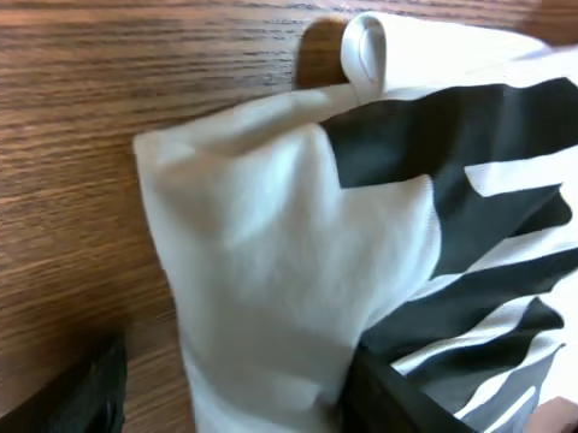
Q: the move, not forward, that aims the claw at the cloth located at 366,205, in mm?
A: 30 millimetres right / 37 millimetres up
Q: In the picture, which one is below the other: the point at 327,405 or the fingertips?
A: the point at 327,405
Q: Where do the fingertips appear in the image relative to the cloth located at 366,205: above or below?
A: below
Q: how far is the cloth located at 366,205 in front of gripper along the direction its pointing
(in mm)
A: about 7 millimetres
